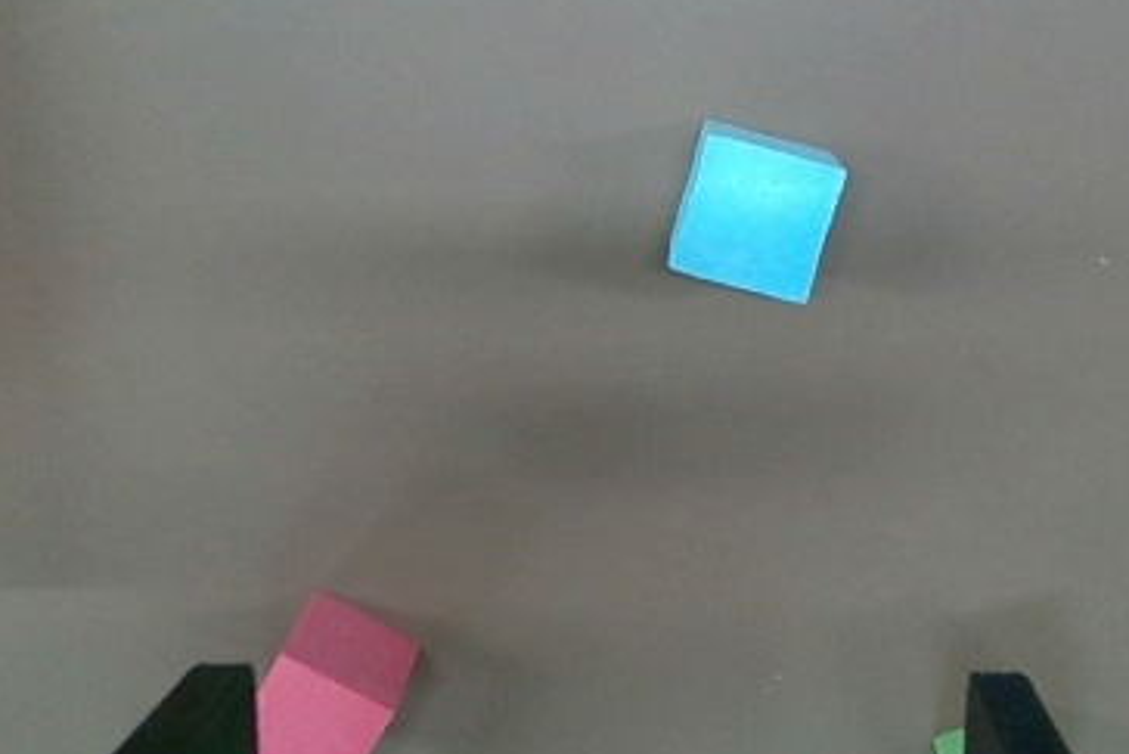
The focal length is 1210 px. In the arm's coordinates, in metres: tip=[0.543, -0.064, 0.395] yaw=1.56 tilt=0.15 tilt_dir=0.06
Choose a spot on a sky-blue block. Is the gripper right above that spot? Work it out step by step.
Sky-blue block: at (761, 197)
Going straight down, the gripper lands at: (659, 170)
Offset right in the image ≈ 0.043 m
Offset up in the image ≈ -0.001 m
Image right, in the arm's axes = (cos(yaw), sin(yaw)) = (cos(1.56), sin(1.56)) = (0.011, 1.000)
Image up, in the arm's axes = (-sin(yaw), cos(yaw)) = (-1.000, 0.011)
Move = offset right * image right + offset up * image up = 0.043 * (0.011, 1.000) + (-0.001) * (-1.000, 0.011) = (0.001, 0.043) m
New position = tip + move = (0.543, -0.064) + (0.001, 0.043) = (0.544, -0.021) m
Length of the move = sqrt(0.001^2 + 0.043^2) = 0.043 m
Lined up (within 0.02 m)? 0.043 >= 0.02, so no
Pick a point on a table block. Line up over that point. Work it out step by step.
Table block: at (333, 687)
Going straight down, the gripper lands at: (659, 170)
Offset right in the image ≈ -0.154 m
Offset up in the image ≈ -0.225 m
Image right, in the arm's axes = (cos(yaw), sin(yaw)) = (cos(1.56), sin(1.56)) = (0.011, 1.000)
Image up, in the arm's axes = (-sin(yaw), cos(yaw)) = (-1.000, 0.011)
Move = offset right * image right + offset up * image up = -0.154 * (0.011, 1.000) + (-0.225) * (-1.000, 0.011) = (0.223, -0.156) m
New position = tip + move = (0.543, -0.064) + (0.223, -0.156) = (0.766, -0.220) m
Length of the move = sqrt(0.223^2 + (-0.156)^2) = 0.272 m
Lined up before moving (within 0.02 m)? 0.272 >= 0.02, so no
